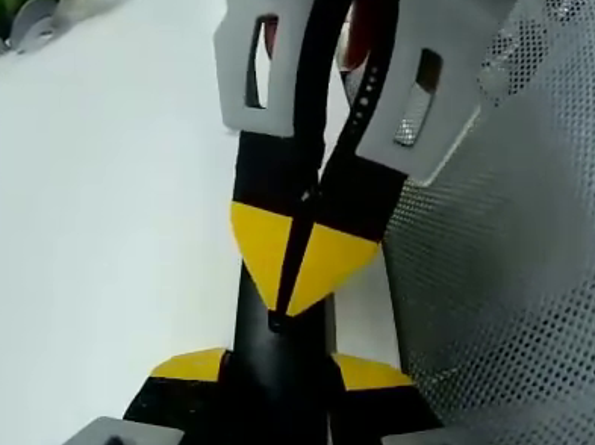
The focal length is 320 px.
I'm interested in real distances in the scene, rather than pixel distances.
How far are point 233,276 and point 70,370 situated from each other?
9.7 centimetres

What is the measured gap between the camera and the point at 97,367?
115mm

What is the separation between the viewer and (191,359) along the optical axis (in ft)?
0.317

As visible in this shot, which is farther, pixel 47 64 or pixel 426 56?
pixel 47 64

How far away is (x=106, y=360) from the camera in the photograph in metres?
0.118

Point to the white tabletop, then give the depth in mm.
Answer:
(41, 261), 140 mm

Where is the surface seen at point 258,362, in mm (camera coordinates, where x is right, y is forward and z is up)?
(-15, 119, -56)

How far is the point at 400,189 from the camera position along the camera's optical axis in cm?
8.8

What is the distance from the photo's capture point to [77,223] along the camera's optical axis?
15.9 centimetres

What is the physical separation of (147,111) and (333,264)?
0.208 meters

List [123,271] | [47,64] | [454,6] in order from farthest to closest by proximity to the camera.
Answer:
1. [47,64]
2. [123,271]
3. [454,6]

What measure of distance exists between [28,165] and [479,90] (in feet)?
0.928

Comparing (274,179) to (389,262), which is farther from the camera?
(389,262)

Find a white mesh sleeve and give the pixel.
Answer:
(586,261)

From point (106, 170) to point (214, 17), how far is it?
314mm

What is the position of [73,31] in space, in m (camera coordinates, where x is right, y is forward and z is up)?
(-0.375, 0.363, 0.313)

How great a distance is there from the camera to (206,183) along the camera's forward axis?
18.5 centimetres

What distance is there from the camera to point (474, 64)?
6.6cm

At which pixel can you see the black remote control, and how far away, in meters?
(274, 388), 0.106 meters

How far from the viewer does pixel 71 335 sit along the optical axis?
0.397 ft
